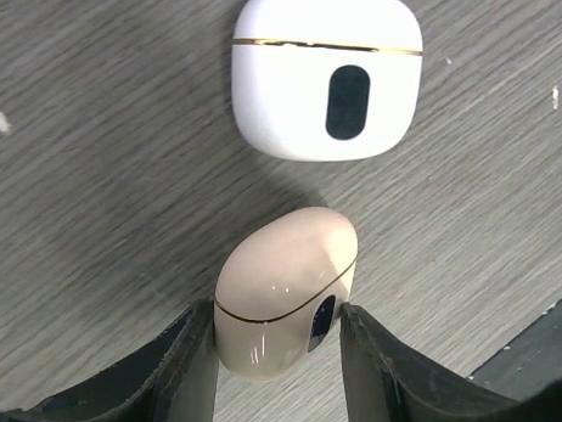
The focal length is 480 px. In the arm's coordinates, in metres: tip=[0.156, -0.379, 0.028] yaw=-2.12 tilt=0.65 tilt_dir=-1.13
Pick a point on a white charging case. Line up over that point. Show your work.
White charging case: at (325, 69)
Spot straight below the gripper: (280, 312)
Gap right in the picture ≈ 0.007 m
Gap up in the picture ≈ 0.071 m
Picture right, in the arm's axes = (cos(yaw), sin(yaw)) = (cos(-2.12), sin(-2.12)) = (-0.522, -0.853)
Picture up, in the arm's axes = (-sin(yaw), cos(yaw)) = (0.853, -0.522)
Move = gap right × picture right + gap up × picture up = 0.007 × (-0.522, -0.853) + 0.071 × (0.853, -0.522) = (0.057, -0.043) m
Target = tip + move = (0.156, -0.379) + (0.057, -0.043) = (0.213, -0.422) m
Distance to move = √(0.057² + (-0.043)²) = 0.071 m
Already lined up (within 0.02 m)? 0.071 ≥ 0.02, so no
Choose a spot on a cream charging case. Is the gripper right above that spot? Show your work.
Cream charging case: at (284, 291)
Spot straight below the gripper: (280, 312)
Gap right in the picture ≈ -0.009 m
Gap up in the picture ≈ 0.019 m
Picture right, in the arm's axes = (cos(yaw), sin(yaw)) = (cos(-2.12), sin(-2.12)) = (-0.522, -0.853)
Picture up, in the arm's axes = (-sin(yaw), cos(yaw)) = (0.853, -0.522)
Move = gap right × picture right + gap up × picture up = -0.009 × (-0.522, -0.853) + 0.019 × (0.853, -0.522) = (0.021, -0.002) m
Target = tip + move = (0.156, -0.379) + (0.021, -0.002) = (0.177, -0.381) m
Distance to move = √(0.021² + (-0.002)²) = 0.021 m
Lined up (within 0.02 m)? 0.021 ≥ 0.02, so no
